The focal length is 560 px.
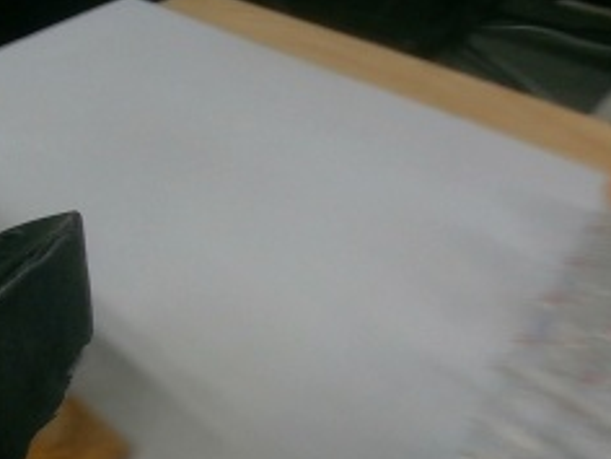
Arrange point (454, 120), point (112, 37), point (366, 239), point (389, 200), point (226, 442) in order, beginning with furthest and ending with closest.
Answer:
1. point (112, 37)
2. point (454, 120)
3. point (389, 200)
4. point (366, 239)
5. point (226, 442)

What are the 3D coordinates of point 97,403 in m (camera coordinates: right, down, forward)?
(-0.098, 0.081, 0.268)

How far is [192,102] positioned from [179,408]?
0.884 ft

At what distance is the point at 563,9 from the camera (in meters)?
2.02

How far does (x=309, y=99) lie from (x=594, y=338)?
30.5 centimetres

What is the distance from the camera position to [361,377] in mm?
275

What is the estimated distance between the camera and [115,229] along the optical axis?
0.35 metres

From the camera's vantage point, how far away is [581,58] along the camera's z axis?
178.2 centimetres

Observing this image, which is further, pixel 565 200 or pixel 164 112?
pixel 164 112

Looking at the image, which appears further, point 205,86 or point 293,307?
point 205,86

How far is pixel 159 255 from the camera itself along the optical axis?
1.099 feet

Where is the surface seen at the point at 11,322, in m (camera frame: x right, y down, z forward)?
(-0.034, 0.011, 0.066)

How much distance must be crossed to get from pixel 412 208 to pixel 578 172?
12.3 centimetres

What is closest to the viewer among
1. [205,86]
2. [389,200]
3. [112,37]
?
[389,200]

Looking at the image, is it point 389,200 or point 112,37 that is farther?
point 112,37

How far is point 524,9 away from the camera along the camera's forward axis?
79.81 inches

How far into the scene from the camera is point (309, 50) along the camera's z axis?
55.9cm

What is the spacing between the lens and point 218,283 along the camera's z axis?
319mm

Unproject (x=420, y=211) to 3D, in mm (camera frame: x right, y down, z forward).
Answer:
(73, -12, 357)

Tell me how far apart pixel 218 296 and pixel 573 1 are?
2207 mm

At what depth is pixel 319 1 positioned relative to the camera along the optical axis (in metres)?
1.62

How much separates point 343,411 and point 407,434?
1.20 inches

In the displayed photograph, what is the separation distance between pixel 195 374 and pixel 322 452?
2.83 inches
